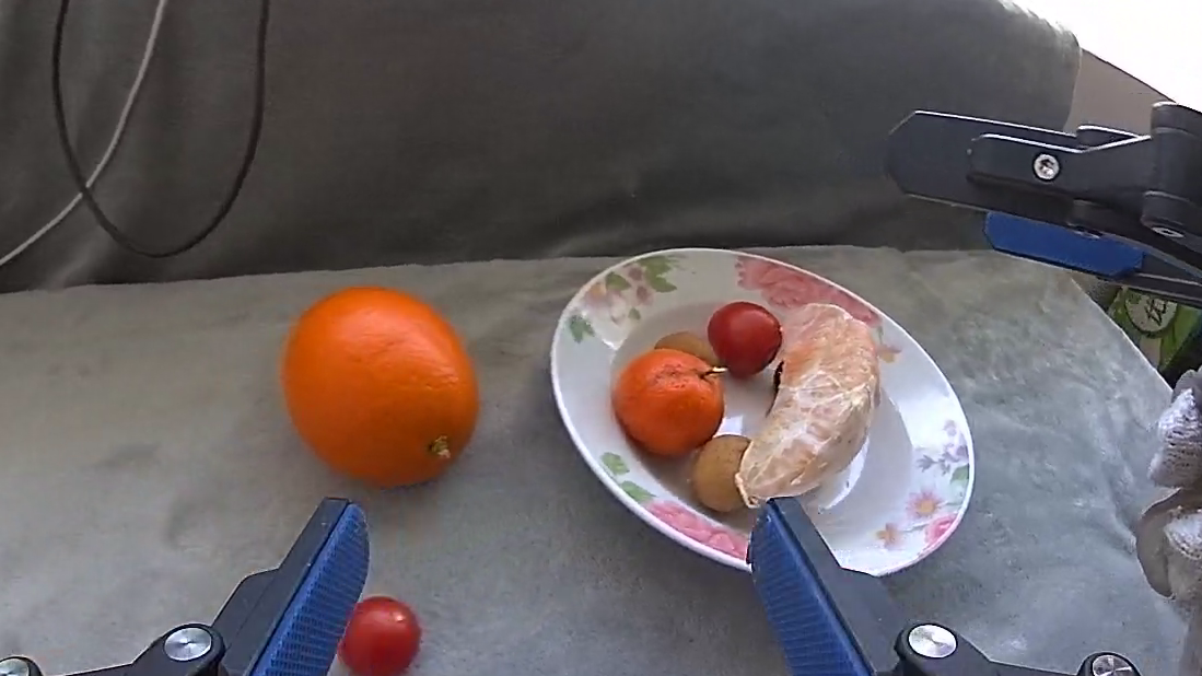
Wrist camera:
Which would survive longer if the image were gradually cropped from the left: the tangerine at column 375, row 371 or the small brown fruit at column 715, row 465?
=> The small brown fruit.
To shift a digital zoom from framing the small brown fruit at column 715, row 465 to framing the tangerine at column 375, row 371, which horizontal direction must the view pan in the image, left or right?
=> Left.
To put the floral plate at column 898, row 500 at the image centre by sliding the object itself, should it move left or right?
=> Left.
